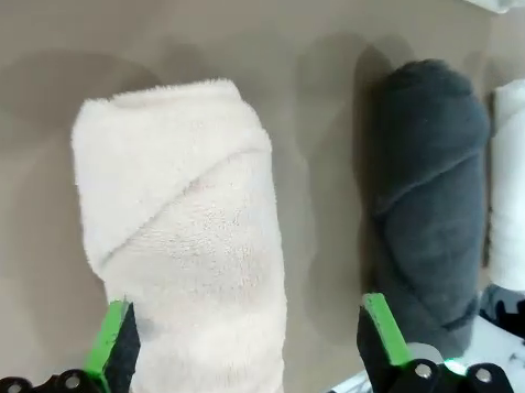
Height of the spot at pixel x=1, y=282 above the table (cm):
0.0
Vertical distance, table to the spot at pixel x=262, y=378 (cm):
6.9
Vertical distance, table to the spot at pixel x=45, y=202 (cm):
0.0
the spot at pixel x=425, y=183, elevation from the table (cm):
5.5
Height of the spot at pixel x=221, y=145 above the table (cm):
6.6
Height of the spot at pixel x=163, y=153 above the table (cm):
6.2
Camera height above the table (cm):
19.5
